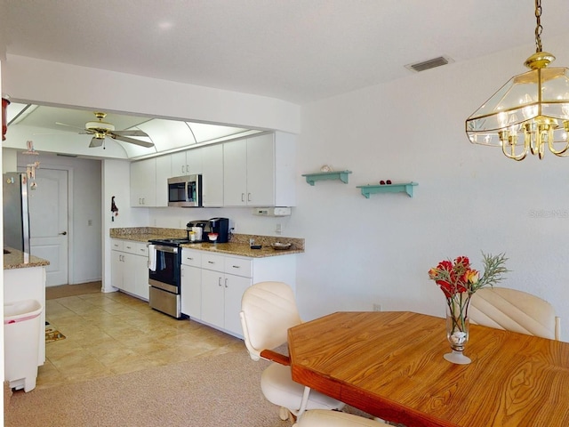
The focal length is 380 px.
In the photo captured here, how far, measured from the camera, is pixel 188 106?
3344 millimetres

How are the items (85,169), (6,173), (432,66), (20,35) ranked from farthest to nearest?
1. (85,169)
2. (6,173)
3. (432,66)
4. (20,35)

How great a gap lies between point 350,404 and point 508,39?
2465mm

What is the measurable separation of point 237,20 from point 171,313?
3.61 metres

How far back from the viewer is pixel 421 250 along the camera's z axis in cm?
311

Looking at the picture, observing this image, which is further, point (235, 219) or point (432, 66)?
point (235, 219)

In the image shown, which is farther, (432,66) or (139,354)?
(139,354)

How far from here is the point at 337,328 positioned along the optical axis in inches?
77.6

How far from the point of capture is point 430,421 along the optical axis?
1.15 metres

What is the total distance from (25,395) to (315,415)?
8.91 ft

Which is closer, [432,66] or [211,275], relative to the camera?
[432,66]

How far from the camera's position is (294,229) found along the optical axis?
13.8 feet

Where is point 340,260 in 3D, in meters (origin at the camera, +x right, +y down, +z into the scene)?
(0.56, 0.46, 3.72)

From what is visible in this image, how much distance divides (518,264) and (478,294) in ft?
2.14

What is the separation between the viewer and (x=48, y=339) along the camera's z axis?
3924mm

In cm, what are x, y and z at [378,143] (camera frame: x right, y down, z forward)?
(85, -63, 342)

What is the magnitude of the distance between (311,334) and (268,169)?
2413 millimetres

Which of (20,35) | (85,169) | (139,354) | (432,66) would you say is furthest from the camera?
(85,169)

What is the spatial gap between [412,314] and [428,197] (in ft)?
3.91

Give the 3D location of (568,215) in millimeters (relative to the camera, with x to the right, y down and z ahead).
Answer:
(1817, 14, 2406)

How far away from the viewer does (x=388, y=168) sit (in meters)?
3.34

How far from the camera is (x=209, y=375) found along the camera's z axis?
307 centimetres

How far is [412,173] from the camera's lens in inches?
125
